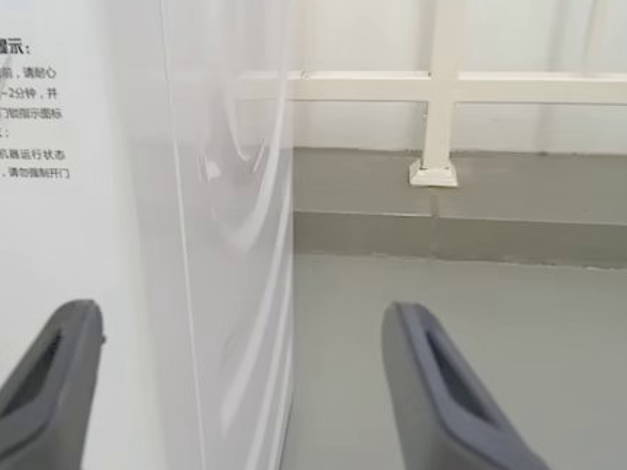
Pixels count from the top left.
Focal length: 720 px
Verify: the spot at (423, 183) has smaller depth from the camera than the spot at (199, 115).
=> no
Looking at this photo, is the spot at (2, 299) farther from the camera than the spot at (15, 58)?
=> yes
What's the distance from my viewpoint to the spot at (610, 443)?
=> ~31.9 in
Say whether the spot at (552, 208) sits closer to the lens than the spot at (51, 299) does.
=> no
